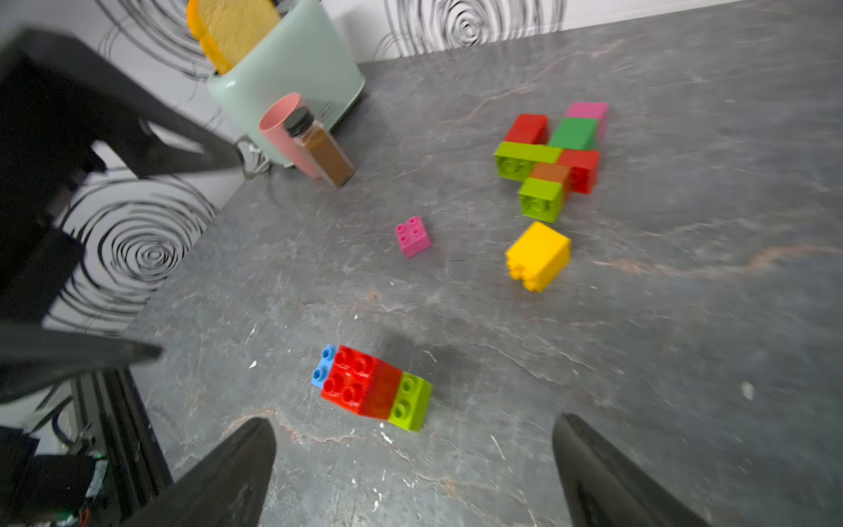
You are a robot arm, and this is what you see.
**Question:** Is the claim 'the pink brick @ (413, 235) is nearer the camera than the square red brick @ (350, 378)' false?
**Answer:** Yes.

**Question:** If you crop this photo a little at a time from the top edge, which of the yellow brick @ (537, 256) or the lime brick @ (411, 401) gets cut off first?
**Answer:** The yellow brick.

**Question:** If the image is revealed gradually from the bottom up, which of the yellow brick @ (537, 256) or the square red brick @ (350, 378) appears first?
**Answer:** The square red brick.

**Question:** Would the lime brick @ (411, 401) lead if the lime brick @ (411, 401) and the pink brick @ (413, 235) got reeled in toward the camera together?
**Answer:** Yes.

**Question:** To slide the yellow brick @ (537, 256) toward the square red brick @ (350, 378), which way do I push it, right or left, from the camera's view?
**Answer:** Left.

